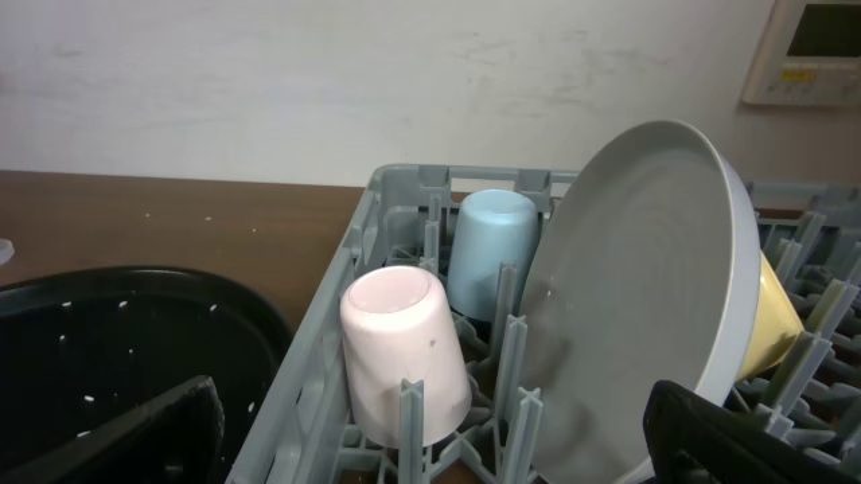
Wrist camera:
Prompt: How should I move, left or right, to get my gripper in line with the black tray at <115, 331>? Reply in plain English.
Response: To line up with the black tray at <115, 331>, the gripper must shift left.

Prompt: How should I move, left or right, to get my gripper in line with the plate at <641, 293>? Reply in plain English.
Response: To line up with the plate at <641, 293>, the gripper must shift right.

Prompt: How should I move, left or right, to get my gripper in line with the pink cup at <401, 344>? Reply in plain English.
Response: To line up with the pink cup at <401, 344>, the gripper must shift left.

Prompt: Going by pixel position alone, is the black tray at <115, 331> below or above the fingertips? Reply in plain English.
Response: The black tray at <115, 331> appears above the fingertips in the picture.

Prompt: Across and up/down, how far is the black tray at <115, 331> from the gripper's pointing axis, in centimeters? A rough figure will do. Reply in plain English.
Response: The sideways and vertical offset from the gripper's axis to the black tray at <115, 331> is 26 centimeters to the left and 14 centimeters down.

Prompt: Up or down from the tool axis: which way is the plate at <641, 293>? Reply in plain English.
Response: For pointing at the plate at <641, 293>, the required vertical shift in the gripper frame is down.

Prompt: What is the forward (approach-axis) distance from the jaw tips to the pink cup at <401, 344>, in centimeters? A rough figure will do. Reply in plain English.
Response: Depth-wise, along the approach, the pink cup at <401, 344> lies in front of the fingers by 11 centimeters.

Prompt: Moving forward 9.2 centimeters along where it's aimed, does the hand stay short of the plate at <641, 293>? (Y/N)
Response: Y

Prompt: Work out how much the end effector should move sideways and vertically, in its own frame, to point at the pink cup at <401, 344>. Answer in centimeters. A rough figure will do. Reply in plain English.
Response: Aligning the claw with the pink cup at <401, 344> in the gripper frame takes 1 centimeter to the left and 7 centimeters down.

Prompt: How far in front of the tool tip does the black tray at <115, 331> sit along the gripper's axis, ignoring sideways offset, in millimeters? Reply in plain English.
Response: Counting only the direction the gripper points, the black tray at <115, 331> is ahead of the jaw tips by 220 millimeters.

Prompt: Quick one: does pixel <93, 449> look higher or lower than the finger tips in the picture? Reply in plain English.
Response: Pixel <93, 449> is lower in the picture.

